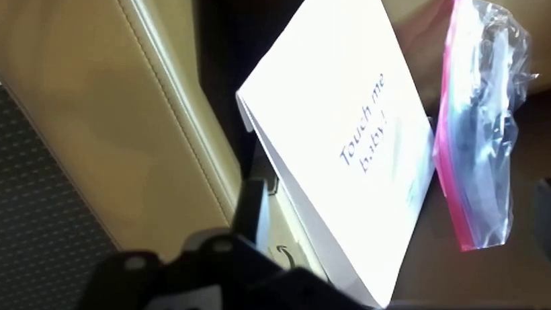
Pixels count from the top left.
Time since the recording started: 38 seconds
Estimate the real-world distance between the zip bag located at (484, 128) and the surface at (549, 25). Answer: Just about 139 millimeters.
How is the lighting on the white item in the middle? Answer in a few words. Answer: Very bright, almost washed out
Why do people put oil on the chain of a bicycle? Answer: Oil reduces friction and helps keep the chain from rusting.
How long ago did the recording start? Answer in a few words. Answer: 38 seconds ago
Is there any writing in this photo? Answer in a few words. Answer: Yes, on the white item
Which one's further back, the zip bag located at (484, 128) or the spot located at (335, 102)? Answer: The zip bag.
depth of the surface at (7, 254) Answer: Somewhere near 1310 millimeters.
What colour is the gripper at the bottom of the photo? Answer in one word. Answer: Black
